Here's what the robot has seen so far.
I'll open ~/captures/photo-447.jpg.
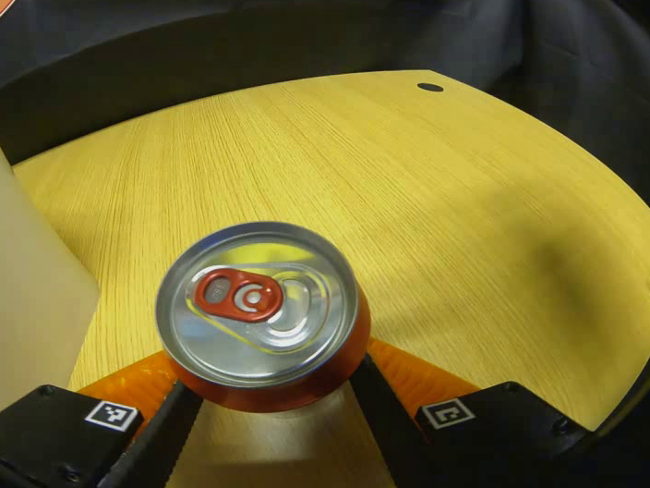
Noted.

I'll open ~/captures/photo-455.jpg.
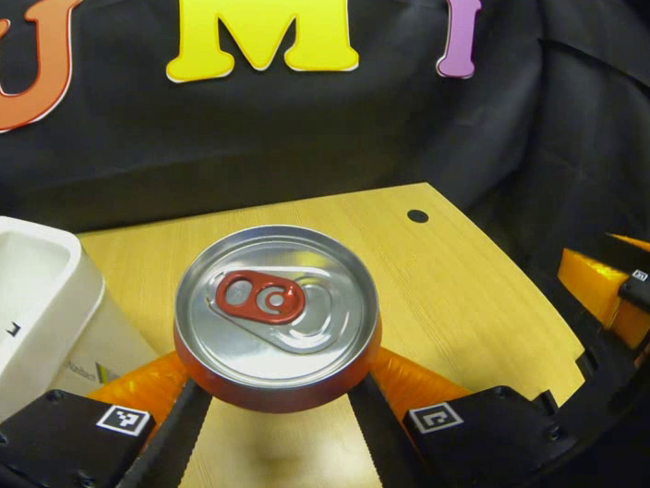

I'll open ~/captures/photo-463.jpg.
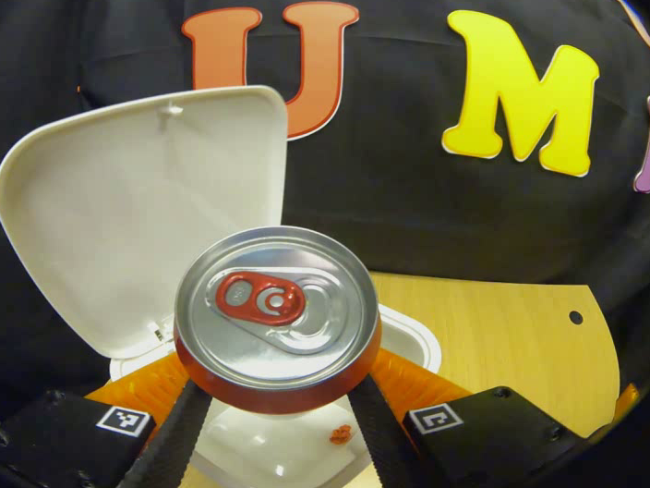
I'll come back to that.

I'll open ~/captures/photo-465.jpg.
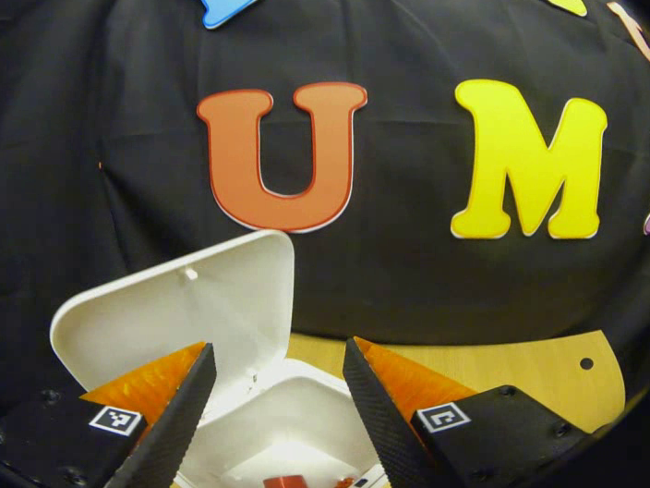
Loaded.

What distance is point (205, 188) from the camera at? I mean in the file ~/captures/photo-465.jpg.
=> It's about 51.6 cm away.
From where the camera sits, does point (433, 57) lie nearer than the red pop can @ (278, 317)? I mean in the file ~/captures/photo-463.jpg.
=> No.
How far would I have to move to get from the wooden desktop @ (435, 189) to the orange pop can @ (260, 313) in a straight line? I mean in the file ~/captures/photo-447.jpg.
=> It comes to 22.8 cm.
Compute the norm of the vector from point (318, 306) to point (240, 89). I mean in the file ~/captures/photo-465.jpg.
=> The distance is about 49.2 cm.
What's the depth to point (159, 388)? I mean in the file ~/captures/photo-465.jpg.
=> About 8.8 cm.
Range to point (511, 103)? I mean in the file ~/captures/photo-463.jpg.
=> Somewhere near 37.2 cm.
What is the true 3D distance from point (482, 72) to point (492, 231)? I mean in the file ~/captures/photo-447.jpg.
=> The distance is about 66.1 cm.
